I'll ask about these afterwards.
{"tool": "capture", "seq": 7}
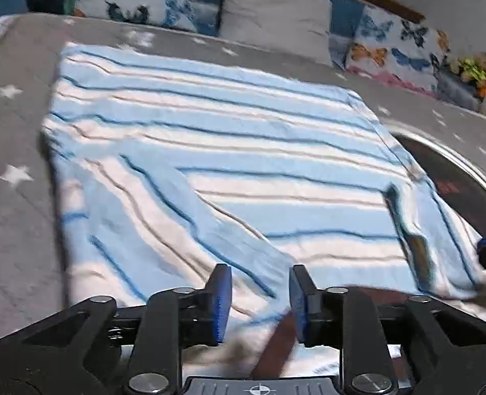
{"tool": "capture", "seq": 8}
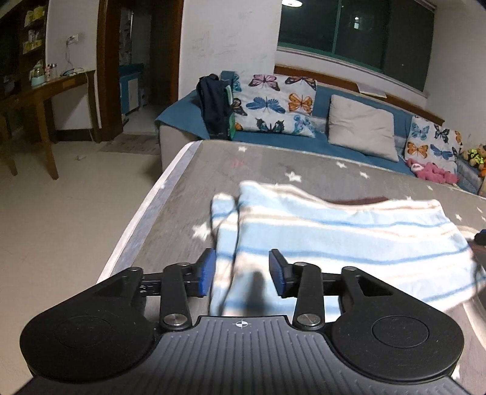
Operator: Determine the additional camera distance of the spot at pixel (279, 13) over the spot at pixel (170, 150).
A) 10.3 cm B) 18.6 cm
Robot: B)
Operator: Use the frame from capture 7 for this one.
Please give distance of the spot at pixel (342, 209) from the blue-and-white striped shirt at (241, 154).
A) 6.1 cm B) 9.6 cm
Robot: B)
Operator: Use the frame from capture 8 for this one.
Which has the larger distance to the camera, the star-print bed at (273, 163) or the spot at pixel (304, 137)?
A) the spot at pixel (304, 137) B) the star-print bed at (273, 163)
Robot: A)
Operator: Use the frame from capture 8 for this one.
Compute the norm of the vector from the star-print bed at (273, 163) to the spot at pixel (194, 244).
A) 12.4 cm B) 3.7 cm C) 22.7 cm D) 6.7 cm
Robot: C)
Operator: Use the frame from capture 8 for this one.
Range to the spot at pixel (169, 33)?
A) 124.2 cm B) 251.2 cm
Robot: B)
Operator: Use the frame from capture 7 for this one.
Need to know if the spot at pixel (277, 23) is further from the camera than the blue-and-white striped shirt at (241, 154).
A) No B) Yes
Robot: B)
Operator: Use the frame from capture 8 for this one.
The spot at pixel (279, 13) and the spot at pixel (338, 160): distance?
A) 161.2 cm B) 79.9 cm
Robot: A)
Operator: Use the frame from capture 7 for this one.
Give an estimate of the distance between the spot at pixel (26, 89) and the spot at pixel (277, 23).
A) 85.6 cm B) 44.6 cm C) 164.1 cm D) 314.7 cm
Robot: C)
